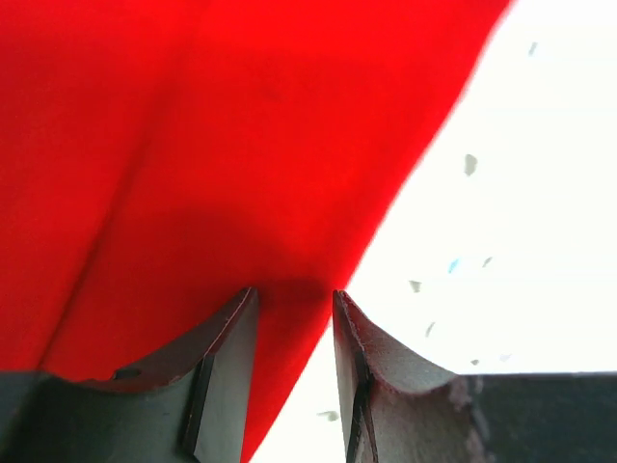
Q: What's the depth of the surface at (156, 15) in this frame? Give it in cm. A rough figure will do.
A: Roughly 11 centimeters.
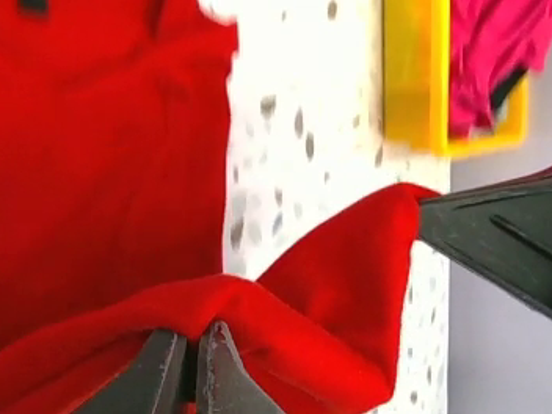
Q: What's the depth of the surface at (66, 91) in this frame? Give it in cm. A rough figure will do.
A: Roughly 30 centimeters.
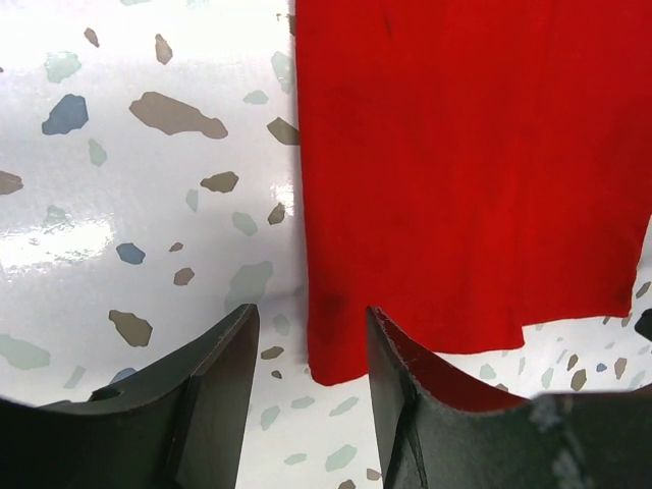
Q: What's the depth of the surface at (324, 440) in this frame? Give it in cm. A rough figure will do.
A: Roughly 21 centimeters.
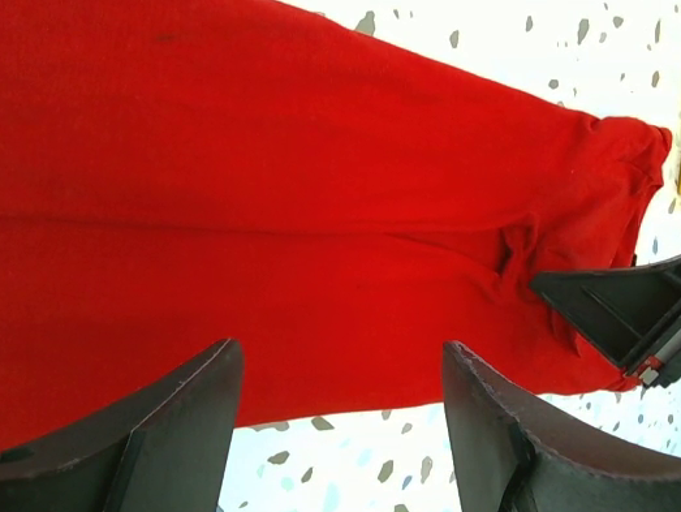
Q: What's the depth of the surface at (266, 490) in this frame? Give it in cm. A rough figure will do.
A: Roughly 28 centimeters.
